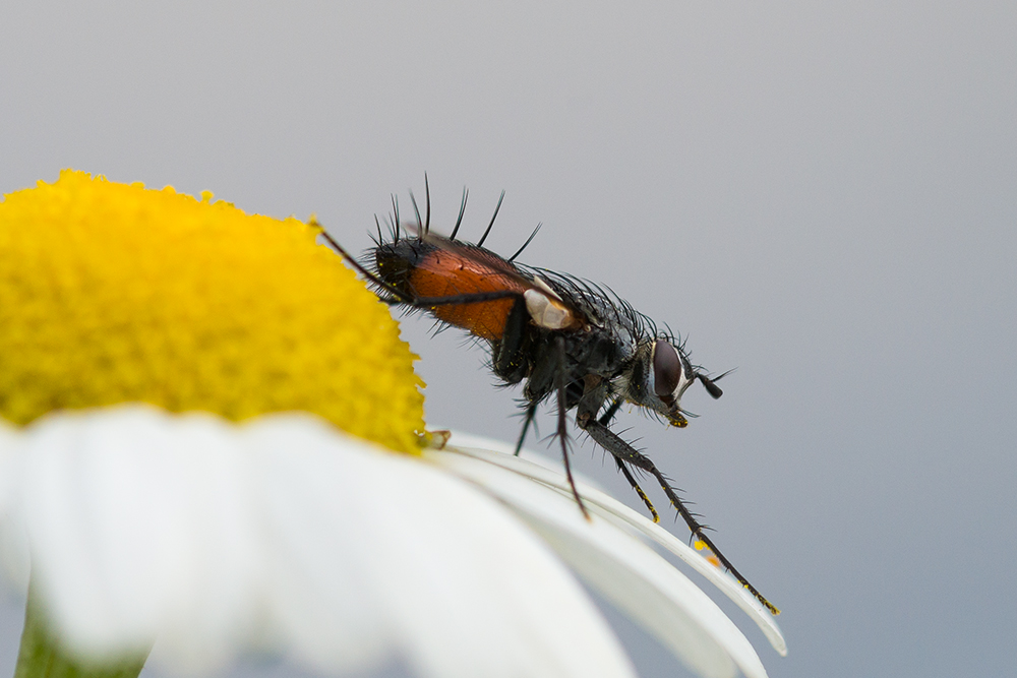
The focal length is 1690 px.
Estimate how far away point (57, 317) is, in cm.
3.1
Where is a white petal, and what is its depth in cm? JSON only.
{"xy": [630, 520], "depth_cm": 3.8}
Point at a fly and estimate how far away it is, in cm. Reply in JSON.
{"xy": [548, 340], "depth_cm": 4.0}
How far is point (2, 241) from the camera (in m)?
0.032
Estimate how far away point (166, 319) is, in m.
0.031
